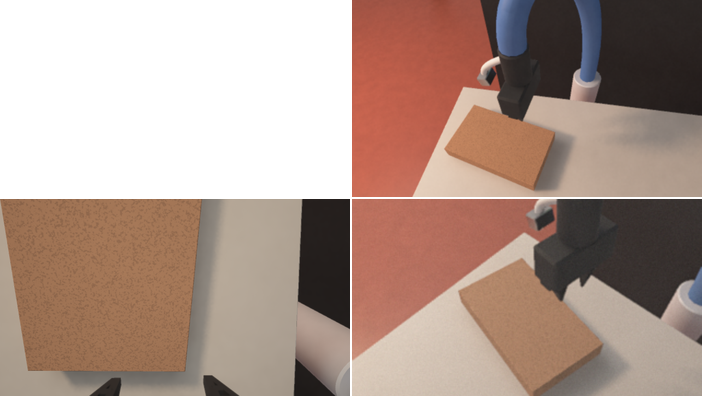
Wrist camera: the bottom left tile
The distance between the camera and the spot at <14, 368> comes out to 26 centimeters.
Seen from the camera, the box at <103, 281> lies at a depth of 19 centimeters.
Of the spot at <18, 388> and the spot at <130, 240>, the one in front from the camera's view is the spot at <130, 240>.
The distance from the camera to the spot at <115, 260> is 19 centimeters.
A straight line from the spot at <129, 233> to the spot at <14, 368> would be 22 centimeters long.
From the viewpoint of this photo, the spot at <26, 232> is 17 centimeters away.
